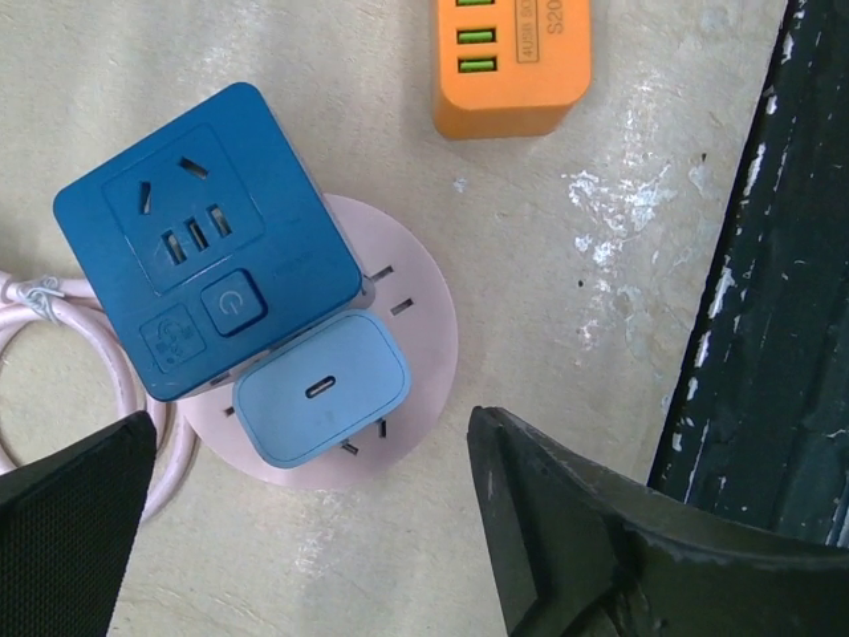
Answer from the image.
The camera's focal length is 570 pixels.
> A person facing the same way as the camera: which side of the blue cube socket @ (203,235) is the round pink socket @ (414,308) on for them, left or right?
Right
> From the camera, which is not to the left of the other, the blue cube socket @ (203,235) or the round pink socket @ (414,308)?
The round pink socket
